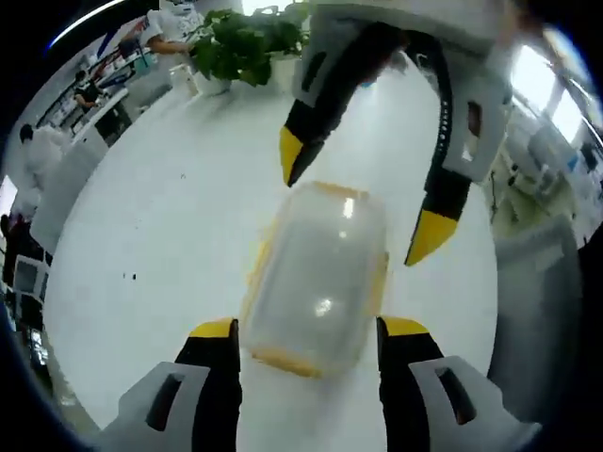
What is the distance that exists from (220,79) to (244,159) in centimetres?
34.7

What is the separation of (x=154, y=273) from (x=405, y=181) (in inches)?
16.98

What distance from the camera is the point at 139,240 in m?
0.259

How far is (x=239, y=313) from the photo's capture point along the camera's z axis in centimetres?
21.3

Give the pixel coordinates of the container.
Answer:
[318, 278]

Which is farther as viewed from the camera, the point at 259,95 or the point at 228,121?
the point at 259,95

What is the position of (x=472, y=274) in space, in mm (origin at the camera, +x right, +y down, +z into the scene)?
(254, 75, 221)

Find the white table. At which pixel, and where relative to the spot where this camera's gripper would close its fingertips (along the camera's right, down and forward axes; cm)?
(170, 245), offset (-20.9, -2.0, 13.0)

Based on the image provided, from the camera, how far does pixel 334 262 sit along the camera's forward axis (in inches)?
9.42

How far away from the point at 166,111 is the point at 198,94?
0.136m

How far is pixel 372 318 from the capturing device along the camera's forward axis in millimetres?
206

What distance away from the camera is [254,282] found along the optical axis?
0.753ft

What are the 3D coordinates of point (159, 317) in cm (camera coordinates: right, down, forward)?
(-20.9, 13.0, 20.2)

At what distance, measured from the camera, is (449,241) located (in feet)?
0.816

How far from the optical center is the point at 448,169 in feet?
0.249

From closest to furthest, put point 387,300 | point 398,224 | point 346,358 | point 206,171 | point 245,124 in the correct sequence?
point 346,358, point 387,300, point 398,224, point 206,171, point 245,124

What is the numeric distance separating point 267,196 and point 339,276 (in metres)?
0.156

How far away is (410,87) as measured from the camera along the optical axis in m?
0.525

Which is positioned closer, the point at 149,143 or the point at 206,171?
the point at 206,171
